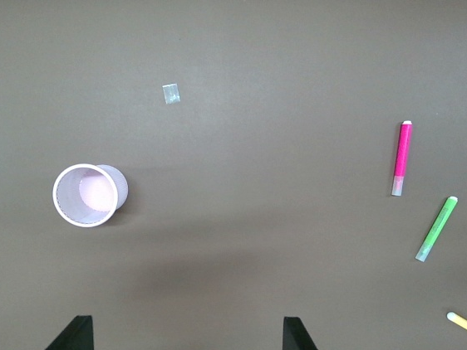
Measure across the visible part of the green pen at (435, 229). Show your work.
Real span: about 13.2 cm
Edges: (419, 259), (454, 196)
Span in pixels = sqrt((454 - 419)^2 + (259 - 196)^2) = 72 px
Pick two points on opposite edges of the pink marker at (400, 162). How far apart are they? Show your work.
Real span: about 13.2 cm
Edges: (396, 195), (407, 120)
Span in pixels = sqrt((407 - 396)^2 + (195 - 120)^2) = 76 px
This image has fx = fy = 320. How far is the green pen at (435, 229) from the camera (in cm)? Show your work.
Depth = focal length * real span / span in pixels = 320 * 13.2 / 72 = 58.7 cm
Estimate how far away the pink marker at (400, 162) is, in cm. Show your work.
Depth = focal length * real span / span in pixels = 320 * 13.2 / 76 = 55.6 cm
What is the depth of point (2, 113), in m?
0.52
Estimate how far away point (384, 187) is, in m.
0.58
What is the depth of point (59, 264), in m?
0.57
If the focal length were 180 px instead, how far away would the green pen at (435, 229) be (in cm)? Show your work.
Depth = focal length * real span / span in pixels = 180 * 13.2 / 72 = 33.0 cm
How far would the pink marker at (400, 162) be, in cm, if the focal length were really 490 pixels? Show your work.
Depth = focal length * real span / span in pixels = 490 * 13.2 / 76 = 85.1 cm
